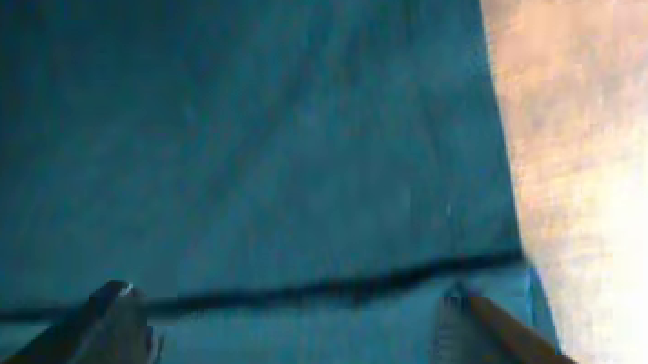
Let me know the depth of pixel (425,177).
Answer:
Somewhere near 22.8 centimeters.
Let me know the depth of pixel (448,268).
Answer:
Somewhere near 23.2 centimeters.
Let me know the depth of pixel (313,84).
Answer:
Somewhere near 23.3 centimeters.
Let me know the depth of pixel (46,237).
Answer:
Somewhere near 29.5 centimeters.
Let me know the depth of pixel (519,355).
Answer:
Somewhere near 7.4 centimeters.
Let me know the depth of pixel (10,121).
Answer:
Somewhere near 28.5 centimeters.
